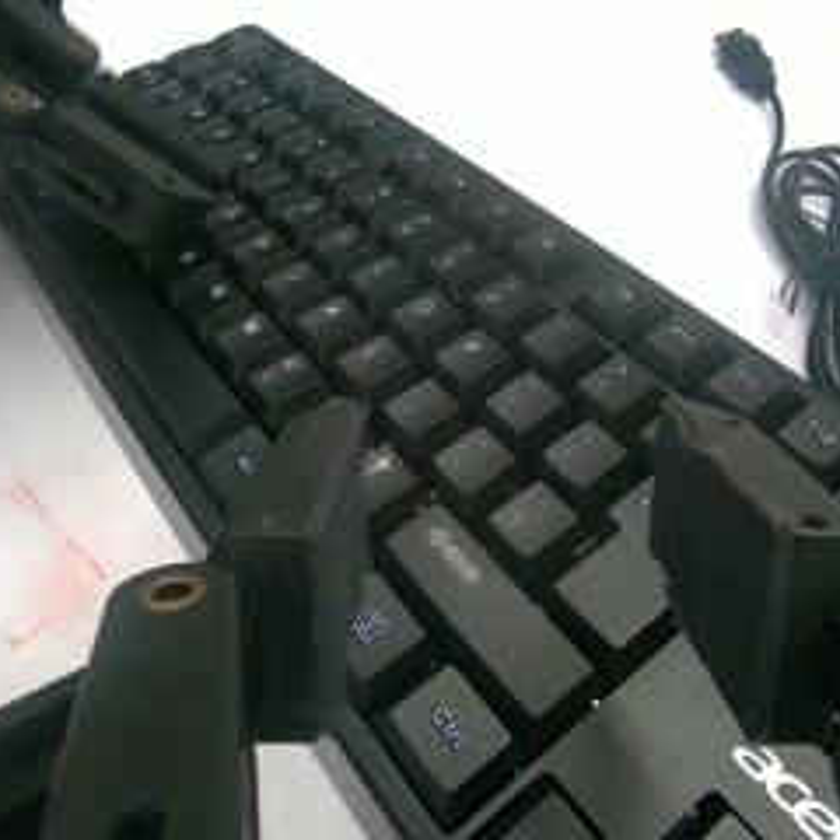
* **straight-line distance the keyboard at <379, 285> to the Shift key at <530, 673>:** 108 millimeters
* **the Shift key physical width:** 17 millimeters
* **the Shift key z distance from camera:** 134 millimeters
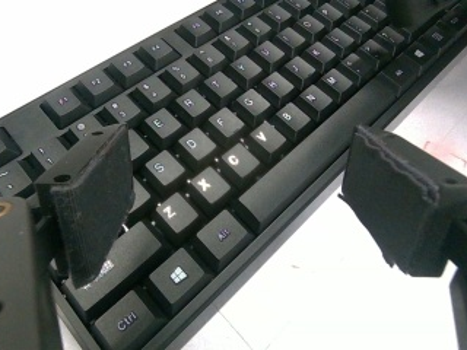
* **straight-line distance the keyboard at <241, 94> to the Shift key at <136, 254>:** 96 millimeters
* **the space bar physical width:** 17 millimeters
* **the keyboard z distance from camera:** 166 millimeters
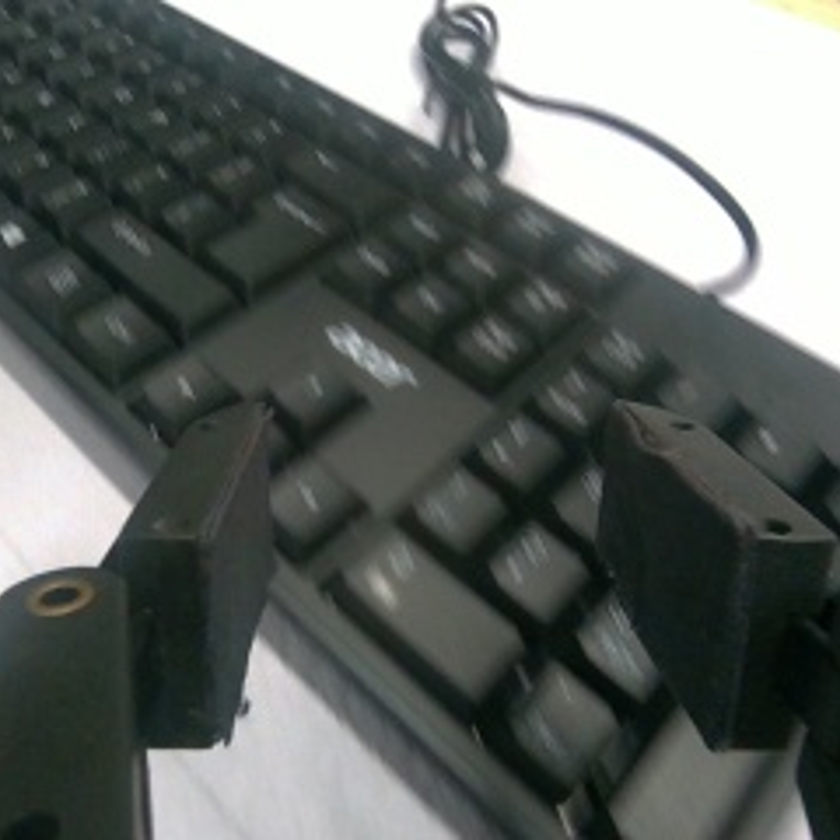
* **straight-line distance the keyboard at <229, 250> to the Shift key at <456, 642>:** 112 millimeters
* **the keyboard z distance from camera:** 190 millimeters
